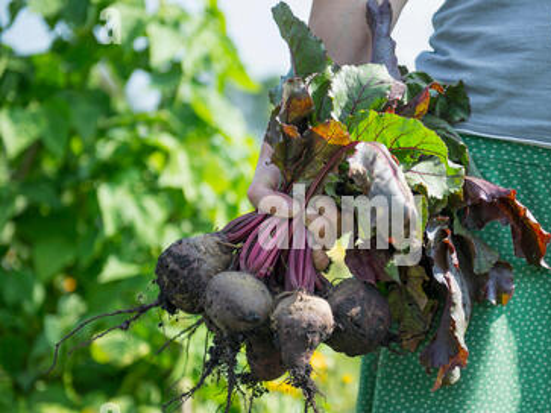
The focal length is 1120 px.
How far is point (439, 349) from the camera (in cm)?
116.5
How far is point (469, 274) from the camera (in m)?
1.200
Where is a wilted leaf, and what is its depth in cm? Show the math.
Pixel: (453, 308)
Edges: (442, 383), (445, 219)
Span in the image = √((445 − 442)² + (383 − 219)²) = 164 px
Real span ≈ 16.9 cm
Distance = focal length × real span ÷ span in the image = 1120 × 16.9 ÷ 164 = 115.4 cm
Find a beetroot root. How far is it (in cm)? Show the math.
Pixel: (301, 330)
Edges: (295, 383), (305, 293)
Span in the image = √((305 − 295)² + (383 − 293)²) = 91 px
Real span ≈ 8.9 cm
Distance = focal length × real span ÷ span in the image = 1120 × 8.9 ÷ 91 = 109.5 cm
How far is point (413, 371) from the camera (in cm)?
124.8
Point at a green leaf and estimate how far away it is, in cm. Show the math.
Pixel: (399, 137)
Edges: (351, 119), (457, 170)
Span in the image = √((457 − 351)² + (170 − 119)²) = 118 px
Real span ≈ 11.9 cm
Distance = focal length × real span ÷ span in the image = 1120 × 11.9 ÷ 118 = 112.9 cm
